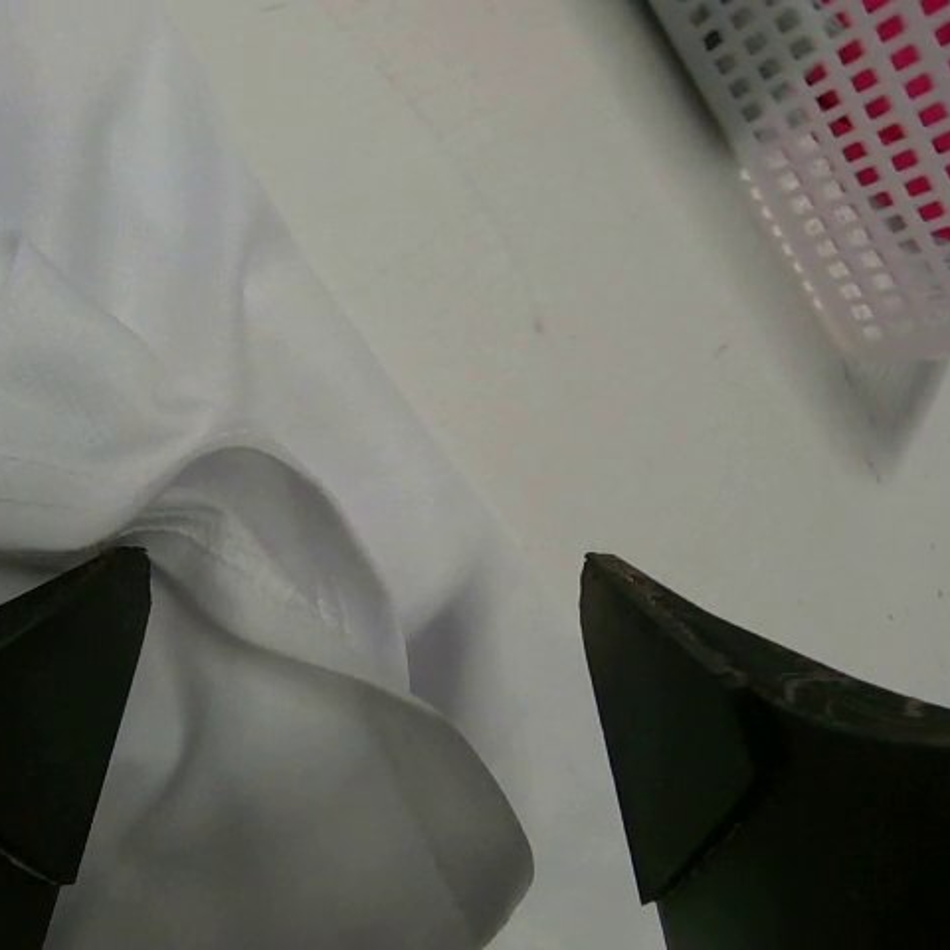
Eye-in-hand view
(1) If the gripper's fingertips can go 15 in, is the basket at (879, 117) close enough to reach in a straight line? True or false?
Solution: True.
(2) If the gripper's fingertips can go 1 in, is the white cloth at (60, 345) too far away to reach in a straight line? True or false?
Solution: True.
